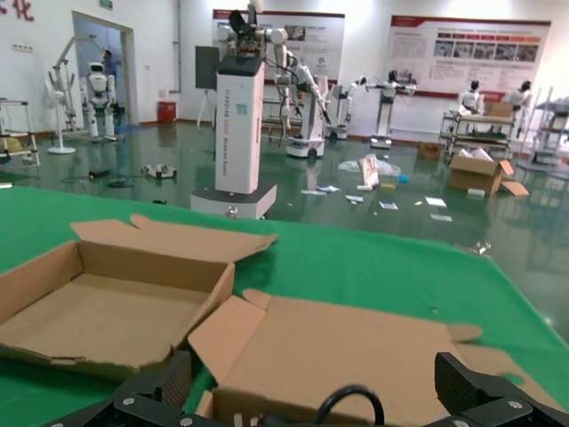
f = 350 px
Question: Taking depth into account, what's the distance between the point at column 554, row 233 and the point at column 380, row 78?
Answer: My estimate is 398.9 cm.

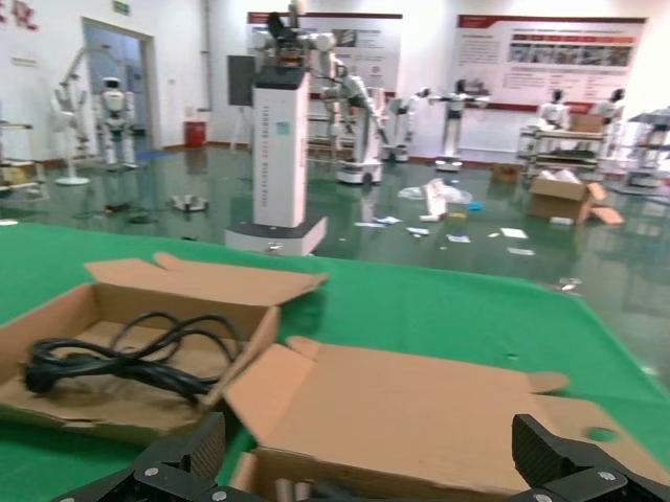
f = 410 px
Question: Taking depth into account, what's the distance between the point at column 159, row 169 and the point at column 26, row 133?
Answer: My estimate is 157.2 cm.

